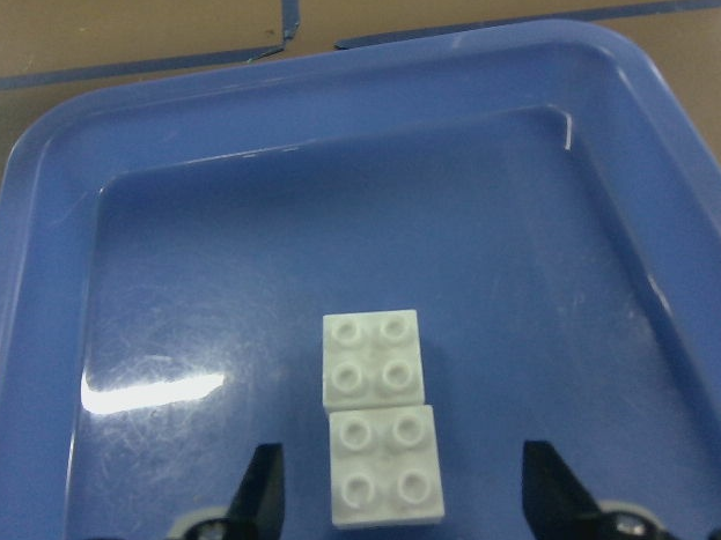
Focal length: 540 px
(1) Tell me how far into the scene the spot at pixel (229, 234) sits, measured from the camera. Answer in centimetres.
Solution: 22.9 cm.
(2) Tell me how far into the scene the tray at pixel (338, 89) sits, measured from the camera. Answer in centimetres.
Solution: 23.7 cm.
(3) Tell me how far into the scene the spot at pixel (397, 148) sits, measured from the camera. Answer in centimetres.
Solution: 24.8 cm.
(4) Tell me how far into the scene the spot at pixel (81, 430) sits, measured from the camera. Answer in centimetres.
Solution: 18.9 cm.
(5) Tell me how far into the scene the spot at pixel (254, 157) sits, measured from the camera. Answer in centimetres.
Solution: 25.0 cm.
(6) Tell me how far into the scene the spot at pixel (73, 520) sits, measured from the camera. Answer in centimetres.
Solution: 17.4 cm.
